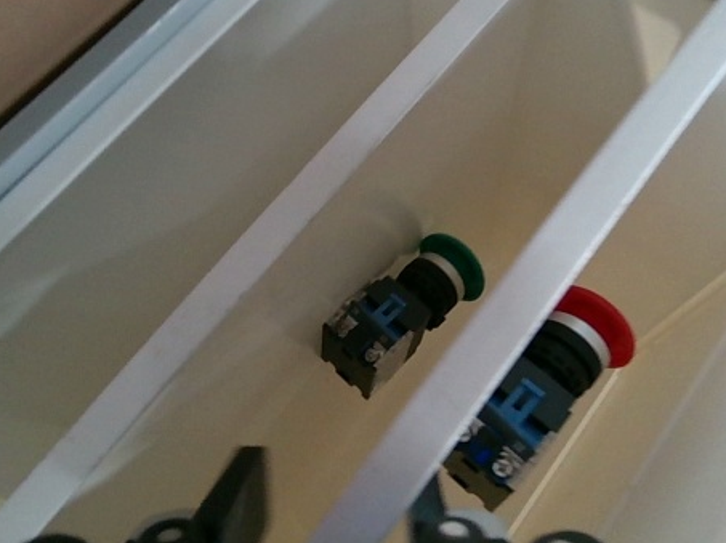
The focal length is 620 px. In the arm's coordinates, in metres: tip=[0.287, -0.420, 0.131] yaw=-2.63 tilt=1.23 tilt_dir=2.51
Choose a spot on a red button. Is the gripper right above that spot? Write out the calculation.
Red button: at (552, 375)
Spot straight below the gripper: (210, 368)
Gap right in the image ≈ 0.078 m
Gap up in the image ≈ -0.047 m
Image right, in the arm's axes = (cos(yaw), sin(yaw)) = (cos(-2.63), sin(-2.63)) = (-0.872, -0.490)
Image up, in the arm's axes = (-sin(yaw), cos(yaw)) = (0.490, -0.872)
Move = gap right * image right + gap up * image up = 0.078 * (-0.872, -0.490) + (-0.047) * (0.490, -0.872) = (-0.091, 0.003) m
Goal = tip + move = (0.287, -0.420) + (-0.091, 0.003) = (0.196, -0.417) m
Distance to move = sqrt((-0.091)^2 + 0.003^2) = 0.091 m
Lined up (within 0.02 m)? 0.091 >= 0.02, so no
